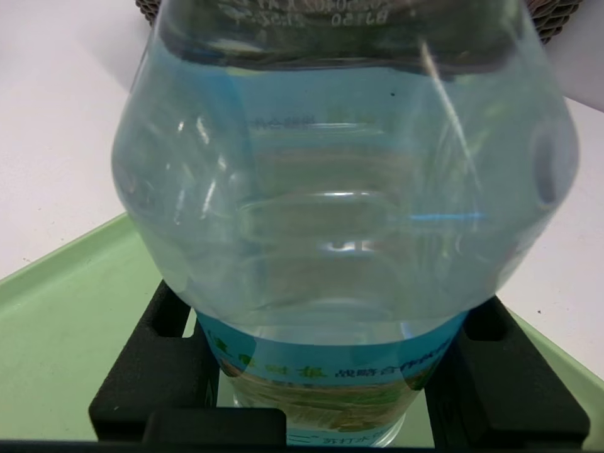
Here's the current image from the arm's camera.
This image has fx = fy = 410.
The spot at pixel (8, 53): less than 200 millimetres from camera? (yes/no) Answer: no
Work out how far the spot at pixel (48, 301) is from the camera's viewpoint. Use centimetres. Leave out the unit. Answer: 18.7
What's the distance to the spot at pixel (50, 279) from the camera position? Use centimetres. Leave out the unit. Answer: 19.5
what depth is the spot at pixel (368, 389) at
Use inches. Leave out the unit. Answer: 3.0
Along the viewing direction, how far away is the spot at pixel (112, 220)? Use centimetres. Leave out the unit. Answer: 21.4
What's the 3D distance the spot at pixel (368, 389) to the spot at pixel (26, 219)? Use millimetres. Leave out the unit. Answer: 229
